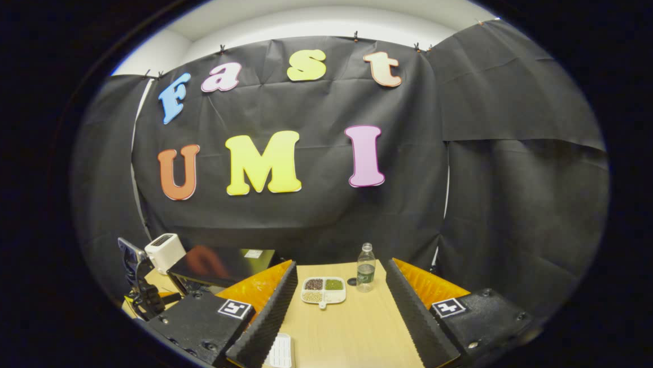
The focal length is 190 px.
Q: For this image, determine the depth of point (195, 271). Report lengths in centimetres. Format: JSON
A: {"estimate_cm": 37.0}
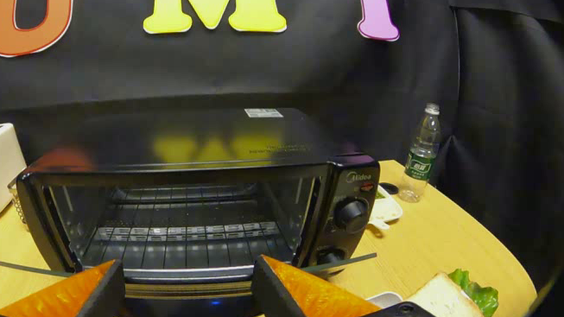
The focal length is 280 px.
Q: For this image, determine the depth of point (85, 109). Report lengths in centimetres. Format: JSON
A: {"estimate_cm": 46.6}
